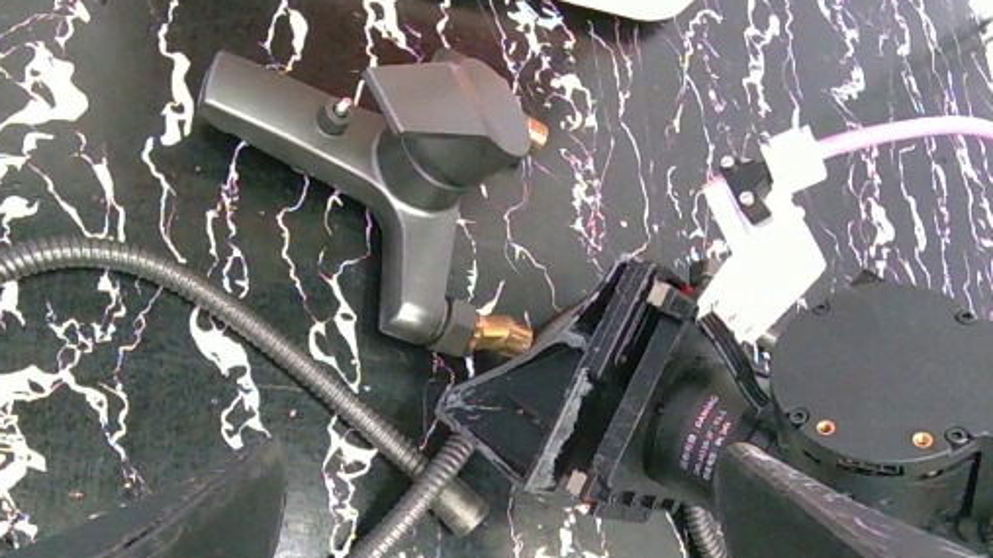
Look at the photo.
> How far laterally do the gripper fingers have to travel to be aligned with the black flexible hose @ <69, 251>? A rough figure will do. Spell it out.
Left by eighteen centimetres
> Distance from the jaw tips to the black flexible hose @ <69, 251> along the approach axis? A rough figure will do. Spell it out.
Sixteen centimetres
